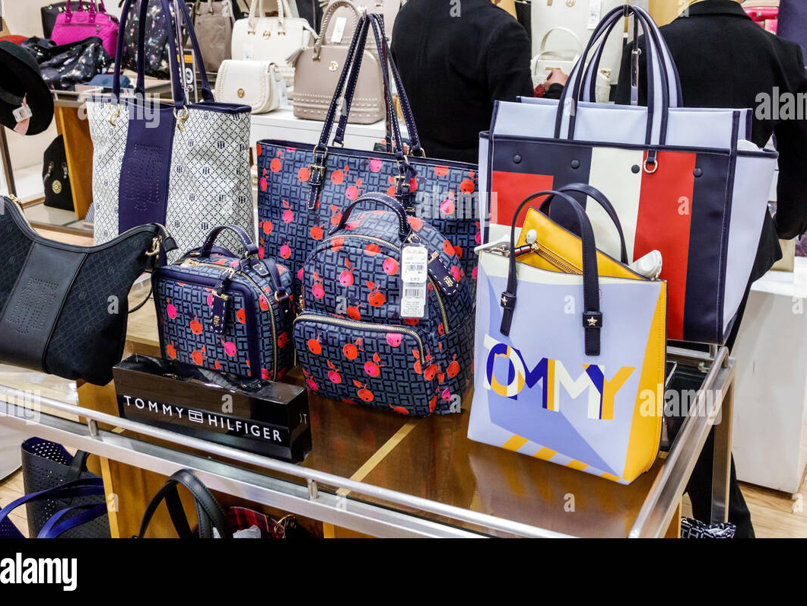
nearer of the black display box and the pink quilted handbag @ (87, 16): The black display box
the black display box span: 32 cm
